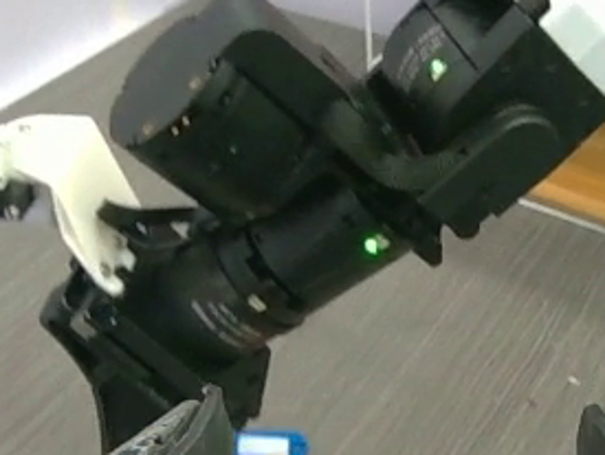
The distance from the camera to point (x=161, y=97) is 29.9 centimetres.
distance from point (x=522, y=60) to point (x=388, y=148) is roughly 5.5 centimetres
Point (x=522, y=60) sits 29.4 centimetres from the camera.
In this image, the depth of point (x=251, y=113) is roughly 29.3 centimetres.
